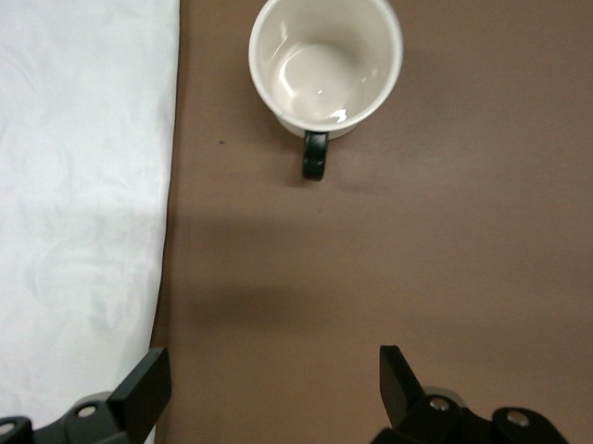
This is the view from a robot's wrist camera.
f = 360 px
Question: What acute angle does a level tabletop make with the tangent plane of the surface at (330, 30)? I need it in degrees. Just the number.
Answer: 83

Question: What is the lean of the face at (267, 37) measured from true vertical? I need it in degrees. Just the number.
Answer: 1

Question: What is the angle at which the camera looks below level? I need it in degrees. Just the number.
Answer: 84

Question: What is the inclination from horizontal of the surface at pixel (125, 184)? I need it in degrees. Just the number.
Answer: 2

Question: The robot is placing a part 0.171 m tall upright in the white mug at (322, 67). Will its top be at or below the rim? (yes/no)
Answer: no

